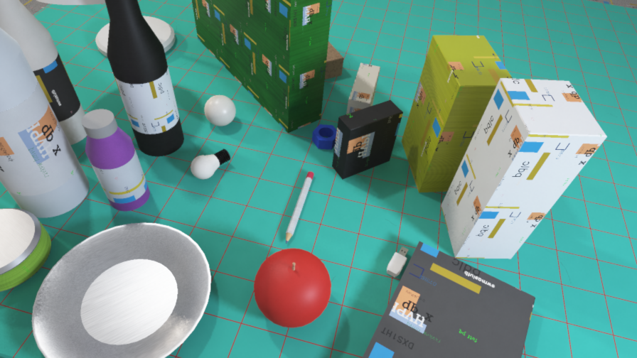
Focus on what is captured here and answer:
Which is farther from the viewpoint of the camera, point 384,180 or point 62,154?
point 384,180

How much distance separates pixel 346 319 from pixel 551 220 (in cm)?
29.7

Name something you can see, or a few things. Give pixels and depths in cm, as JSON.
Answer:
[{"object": "pencil", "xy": [298, 206], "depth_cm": 51.2}, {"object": "box", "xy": [448, 106], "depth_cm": 45.1}, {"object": "plug", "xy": [397, 262], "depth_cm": 46.8}]

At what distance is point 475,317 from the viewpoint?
0.421 m

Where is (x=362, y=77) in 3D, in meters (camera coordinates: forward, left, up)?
(0.585, -0.060, 0.140)

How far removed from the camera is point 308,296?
381mm

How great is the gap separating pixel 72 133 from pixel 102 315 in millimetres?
262

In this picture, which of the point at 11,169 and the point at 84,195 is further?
the point at 84,195

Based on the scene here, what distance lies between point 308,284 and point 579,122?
0.884ft

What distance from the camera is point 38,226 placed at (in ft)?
1.444

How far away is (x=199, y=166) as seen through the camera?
0.518m

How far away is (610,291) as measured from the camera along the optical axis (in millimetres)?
474

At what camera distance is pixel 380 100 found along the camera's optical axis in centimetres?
67.1

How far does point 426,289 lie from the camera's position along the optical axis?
1.433 feet

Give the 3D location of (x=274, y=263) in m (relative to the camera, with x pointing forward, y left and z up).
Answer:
(0.395, 0.040, -0.078)

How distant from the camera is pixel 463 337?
40.7cm

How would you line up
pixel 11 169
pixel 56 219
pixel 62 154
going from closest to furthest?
pixel 11 169 → pixel 62 154 → pixel 56 219

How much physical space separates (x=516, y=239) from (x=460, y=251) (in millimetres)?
60
